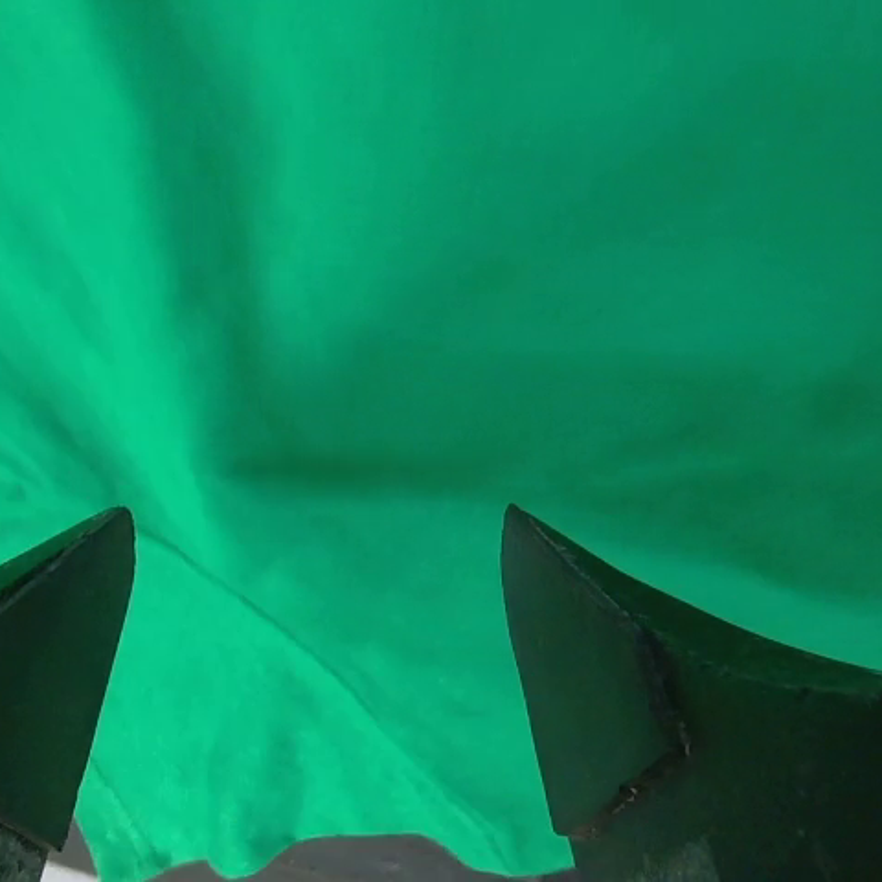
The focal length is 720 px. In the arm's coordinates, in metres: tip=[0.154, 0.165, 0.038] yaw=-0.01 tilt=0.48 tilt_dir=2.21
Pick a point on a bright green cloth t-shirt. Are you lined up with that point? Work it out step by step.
Bright green cloth t-shirt: pixel (311, 283)
Where the gripper would land: (357, 457)
Gap right in the image ≈ -0.010 m
Gap up in the image ≈ 0.042 m
Image right, in the arm's axes = (cos(yaw), sin(yaw)) = (cos(-0.01), sin(-0.01)) = (1.000, -0.010)
Image up, in the arm's axes = (-sin(yaw), cos(yaw)) = (0.010, 1.000)
Move = gap right · image right + gap up · image up = -0.010 · (1.000, -0.010) + 0.042 · (0.010, 1.000) = (-0.010, 0.042) m
Target = tip + move = (0.154, 0.165) + (-0.010, 0.042) = (0.144, 0.207) m
Distance to move = √((-0.010)² + 0.042²) = 0.043 m
Lined up (within 0.02 m)? 0.043 ≥ 0.02, so no
